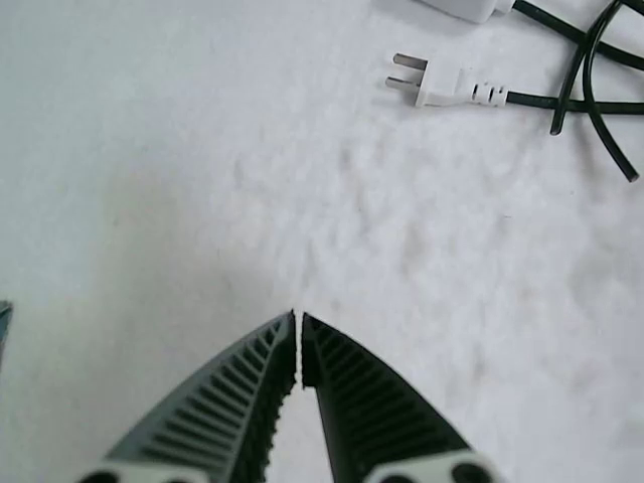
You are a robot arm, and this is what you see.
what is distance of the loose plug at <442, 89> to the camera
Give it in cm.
19.6 centimeters
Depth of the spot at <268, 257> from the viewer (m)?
0.198 meters
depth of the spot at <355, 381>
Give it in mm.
100 millimeters
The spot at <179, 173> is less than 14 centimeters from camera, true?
no
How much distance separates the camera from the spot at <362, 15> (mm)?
227 millimeters
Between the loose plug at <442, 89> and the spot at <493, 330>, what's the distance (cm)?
10.3 centimeters
